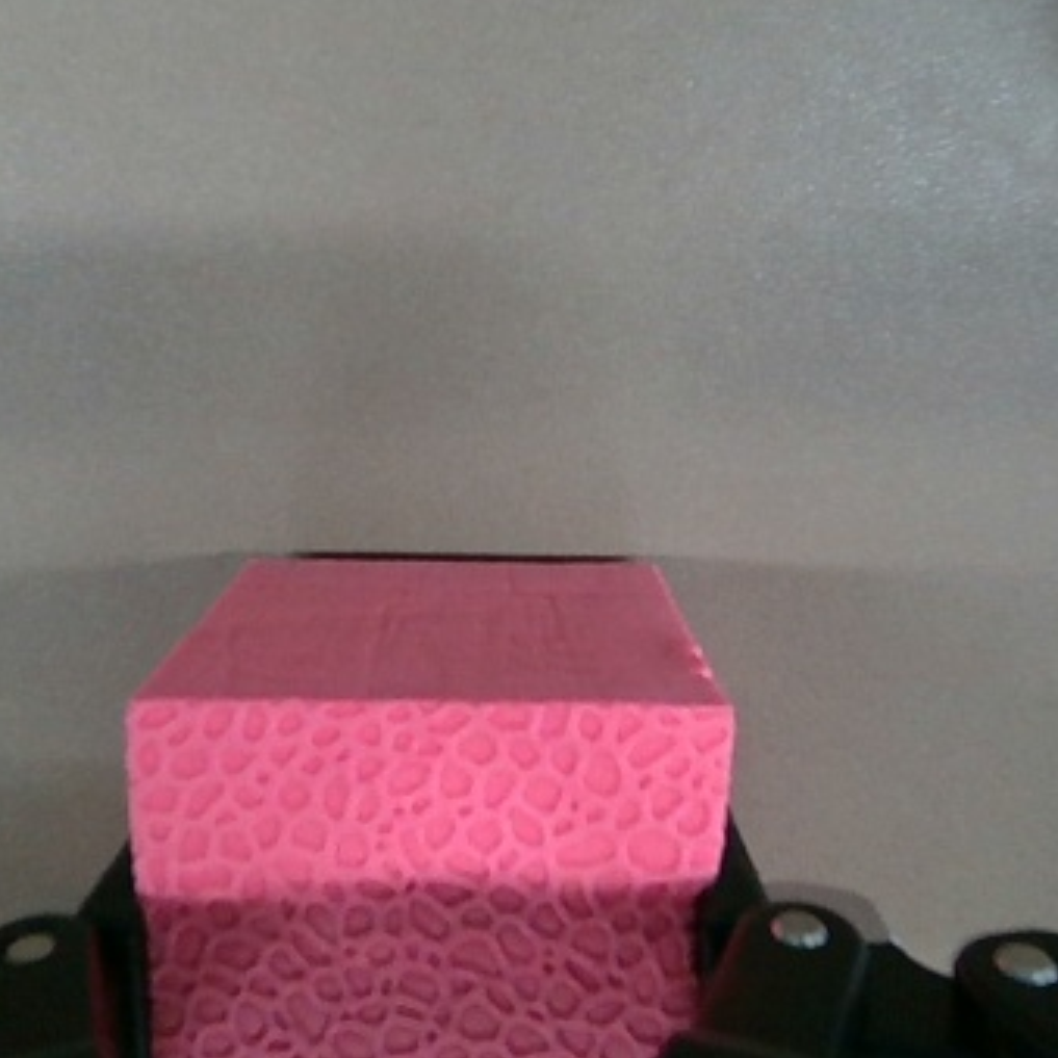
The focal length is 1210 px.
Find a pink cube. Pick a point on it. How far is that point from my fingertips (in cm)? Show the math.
Where the fingertips would meet: pixel (442, 816), depth: about 16.4 cm
Pink cube: pixel (429, 791), depth: about 11.7 cm
Forward = object depth - fingertip depth = 11.7 - 16.4 = -4.7 cm
Right of the fingertips: about 0.2 cm
Down from the fingertips: about -1.9 cm
Straight-line distance = sqrt(forward^2 + right^2 + down^2) = sqrt((-4.7)^2 + 0.2^2 + (-1.9)^2) = 5.1 cm
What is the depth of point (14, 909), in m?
0.193
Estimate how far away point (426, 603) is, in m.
0.154
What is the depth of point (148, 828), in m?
0.118
